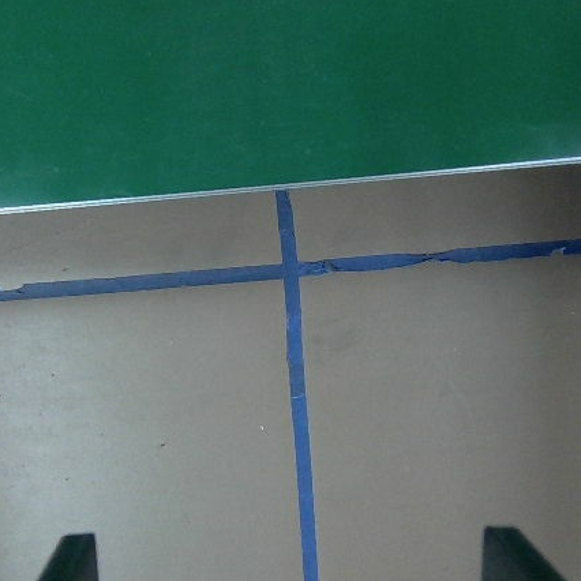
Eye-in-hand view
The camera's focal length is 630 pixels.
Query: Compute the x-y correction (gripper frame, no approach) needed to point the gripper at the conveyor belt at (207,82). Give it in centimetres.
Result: 2.9 centimeters to the left, 16.1 centimeters up
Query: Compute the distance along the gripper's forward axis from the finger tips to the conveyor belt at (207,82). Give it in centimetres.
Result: around 19.8 centimeters
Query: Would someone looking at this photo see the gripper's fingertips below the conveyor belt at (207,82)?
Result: yes
